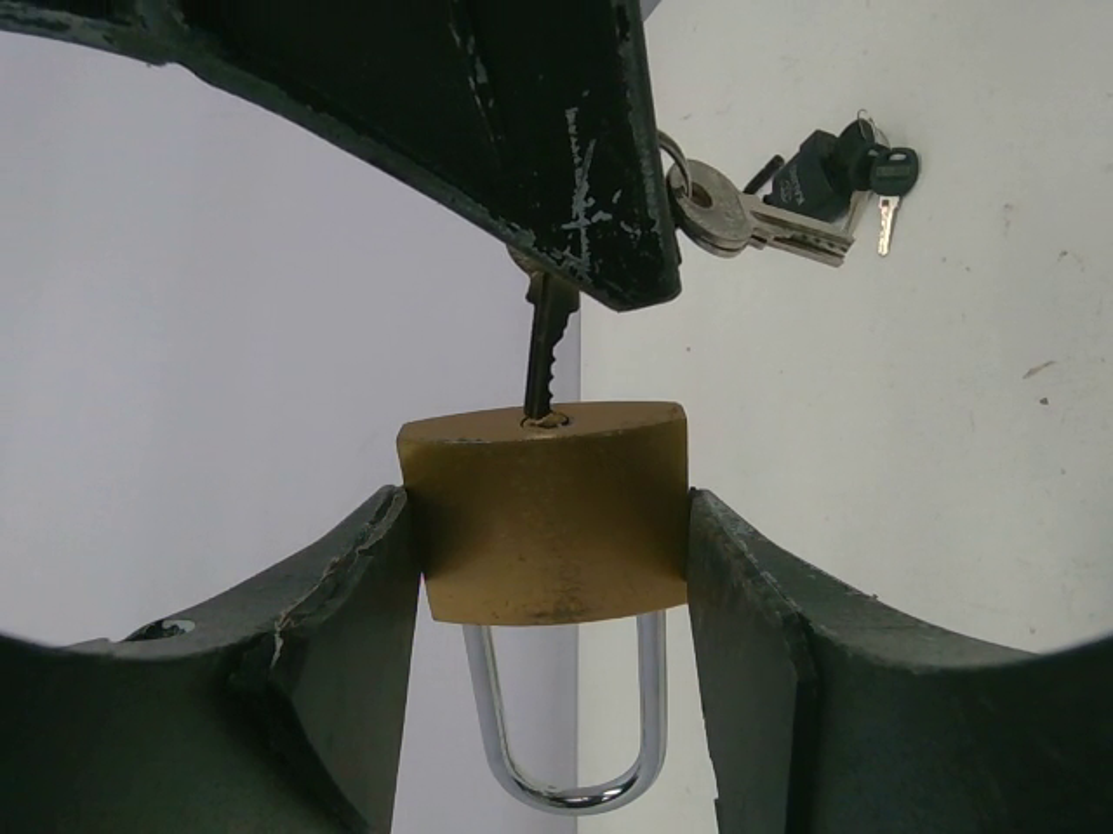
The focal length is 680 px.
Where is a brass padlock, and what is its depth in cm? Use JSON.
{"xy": [550, 525], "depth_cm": 12.5}
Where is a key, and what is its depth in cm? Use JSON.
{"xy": [894, 174], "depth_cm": 40.9}
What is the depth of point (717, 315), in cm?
56.4
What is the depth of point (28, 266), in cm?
58.1
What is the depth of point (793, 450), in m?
0.471
